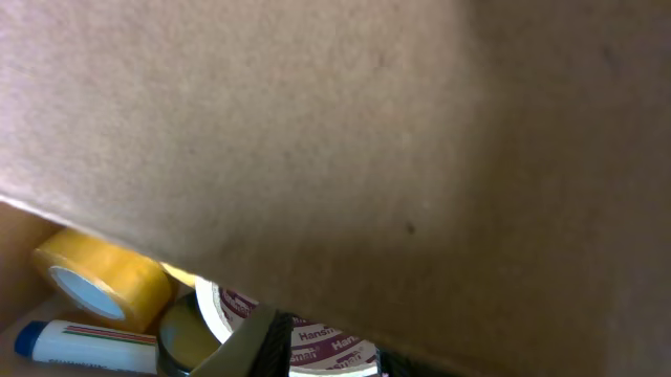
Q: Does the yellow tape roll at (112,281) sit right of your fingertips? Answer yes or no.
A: no
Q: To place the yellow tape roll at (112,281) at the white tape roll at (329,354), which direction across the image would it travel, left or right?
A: right
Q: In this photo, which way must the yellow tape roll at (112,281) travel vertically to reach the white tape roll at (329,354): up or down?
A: down
